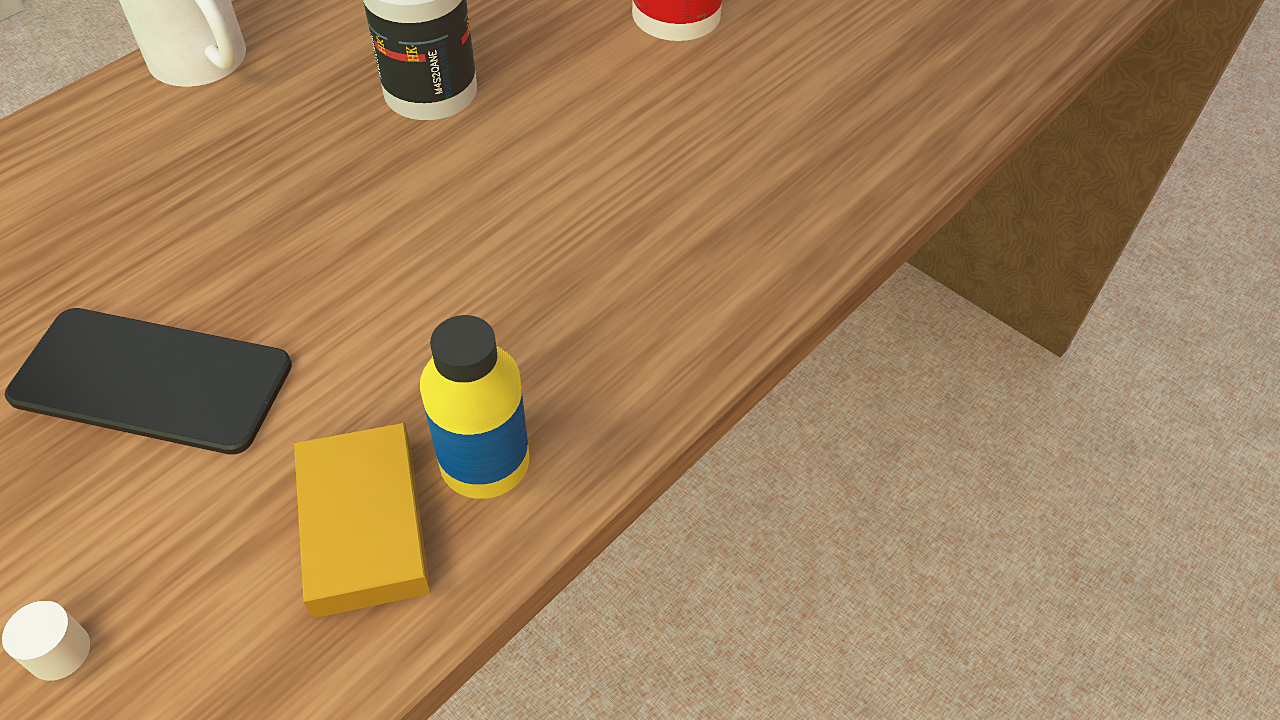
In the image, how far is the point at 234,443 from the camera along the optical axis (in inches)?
22.75

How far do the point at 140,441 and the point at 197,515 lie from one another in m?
0.061

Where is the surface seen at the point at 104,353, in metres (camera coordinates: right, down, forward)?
(-0.304, -0.004, 0.611)

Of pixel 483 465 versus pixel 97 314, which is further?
pixel 97 314

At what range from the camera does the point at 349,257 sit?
66.9 centimetres

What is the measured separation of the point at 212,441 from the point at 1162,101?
1191 millimetres

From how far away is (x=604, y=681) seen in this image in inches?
53.66

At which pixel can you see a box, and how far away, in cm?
(359,521), 53.7 cm

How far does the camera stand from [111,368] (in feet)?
1.986

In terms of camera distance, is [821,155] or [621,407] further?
[821,155]

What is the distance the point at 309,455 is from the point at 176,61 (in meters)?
0.350

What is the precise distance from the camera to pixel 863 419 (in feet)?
5.277

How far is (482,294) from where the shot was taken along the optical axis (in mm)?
654

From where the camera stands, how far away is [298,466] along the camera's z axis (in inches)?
21.86

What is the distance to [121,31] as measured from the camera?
211.8cm

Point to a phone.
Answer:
(151, 380)

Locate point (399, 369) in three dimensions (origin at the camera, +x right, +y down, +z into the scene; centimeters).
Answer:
(-13.8, 0.5, 61.9)

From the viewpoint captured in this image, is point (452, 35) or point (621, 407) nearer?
point (621, 407)

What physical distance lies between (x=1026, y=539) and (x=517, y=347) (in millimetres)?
1088
